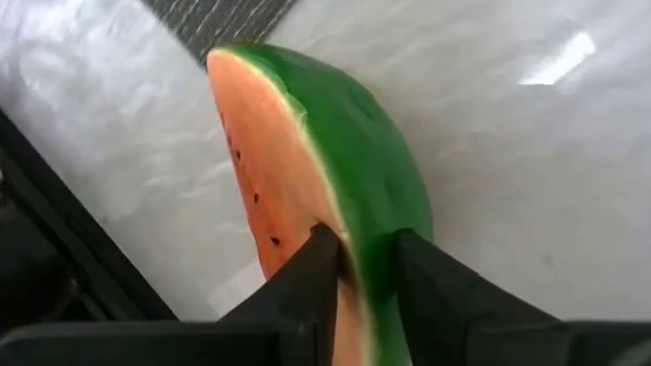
Prompt: Is the spot at (497, 279) further back in the scene than the watermelon slice at (340, 139)? Return JSON.
Response: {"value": true}

Prompt: what depth is the spot at (623, 89) at
Use cm. Return JSON.
Response: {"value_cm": 12.3}

Prompt: Depth reading at the spot at (280, 290), in cm? Return JSON.
Response: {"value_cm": 6.8}

Prompt: Which object, the spot at (198, 51) or the spot at (13, 61), has more distance to the camera? Return JSON.
Response: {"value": "spot at (13, 61)"}

Prompt: I want the one farther from the camera, the spot at (53, 251) or the spot at (414, 144). Return JSON.
Response: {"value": "spot at (53, 251)"}

Prompt: how far between the watermelon slice at (340, 139) and the spot at (53, 251)
Use cm. Return JSON.
Response: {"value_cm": 16.9}

Prompt: I'm wondering how far the spot at (280, 290) is from the spot at (13, 61). Use cm. Return JSON.
Response: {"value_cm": 21.7}

